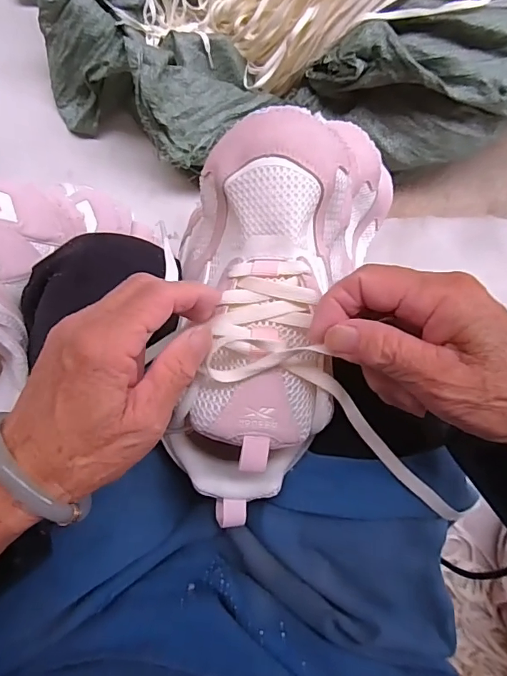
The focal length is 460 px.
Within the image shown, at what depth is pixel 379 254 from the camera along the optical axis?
75.7 cm

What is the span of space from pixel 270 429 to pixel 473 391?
0.347 feet

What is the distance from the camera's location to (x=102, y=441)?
199 mm

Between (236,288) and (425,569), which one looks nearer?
(236,288)

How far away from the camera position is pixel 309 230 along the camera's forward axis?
280mm

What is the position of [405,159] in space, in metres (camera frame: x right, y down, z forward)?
(0.217, -0.263, 0.703)

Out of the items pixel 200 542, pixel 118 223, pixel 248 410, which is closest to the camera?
pixel 248 410

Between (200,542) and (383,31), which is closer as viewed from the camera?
(200,542)

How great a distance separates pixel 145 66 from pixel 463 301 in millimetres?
562

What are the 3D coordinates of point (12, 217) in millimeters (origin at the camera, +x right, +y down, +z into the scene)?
(-219, -109, 393)

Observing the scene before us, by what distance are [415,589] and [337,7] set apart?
0.650 m

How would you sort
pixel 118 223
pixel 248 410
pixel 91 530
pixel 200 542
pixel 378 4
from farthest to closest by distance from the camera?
pixel 378 4 > pixel 118 223 > pixel 200 542 > pixel 91 530 > pixel 248 410

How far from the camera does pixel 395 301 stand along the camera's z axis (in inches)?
8.75

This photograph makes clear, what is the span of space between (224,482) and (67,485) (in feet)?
0.404

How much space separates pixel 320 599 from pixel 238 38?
2.307 feet

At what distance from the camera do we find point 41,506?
0.648 feet

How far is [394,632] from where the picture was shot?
0.309 meters

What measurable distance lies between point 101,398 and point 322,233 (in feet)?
0.572

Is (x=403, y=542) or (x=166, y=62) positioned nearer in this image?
(x=403, y=542)

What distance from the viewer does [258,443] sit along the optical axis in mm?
268

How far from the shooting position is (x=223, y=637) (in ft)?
1.013

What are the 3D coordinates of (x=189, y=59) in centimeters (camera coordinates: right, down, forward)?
(-9.6, -40.2, 65.1)

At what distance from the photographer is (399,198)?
0.774m
